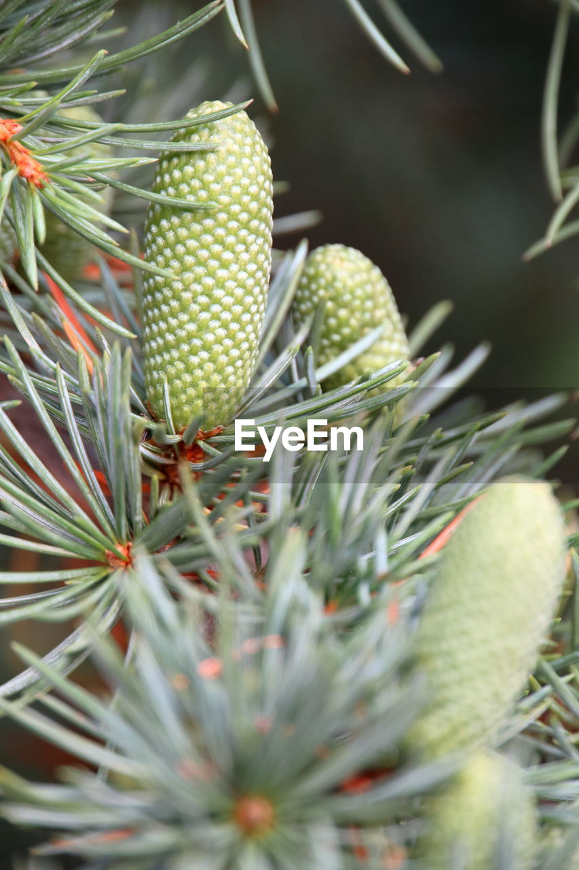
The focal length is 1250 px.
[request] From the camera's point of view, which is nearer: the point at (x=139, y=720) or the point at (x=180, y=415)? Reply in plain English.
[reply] The point at (x=139, y=720).
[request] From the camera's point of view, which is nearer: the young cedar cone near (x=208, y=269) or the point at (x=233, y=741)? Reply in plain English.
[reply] The point at (x=233, y=741).
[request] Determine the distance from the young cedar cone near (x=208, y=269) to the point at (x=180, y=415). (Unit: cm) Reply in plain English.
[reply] Roughly 1.6 cm.
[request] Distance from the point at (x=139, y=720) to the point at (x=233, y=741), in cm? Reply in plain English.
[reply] roughly 0.8 cm
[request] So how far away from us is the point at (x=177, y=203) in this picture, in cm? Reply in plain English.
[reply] It's about 13.0 cm away.
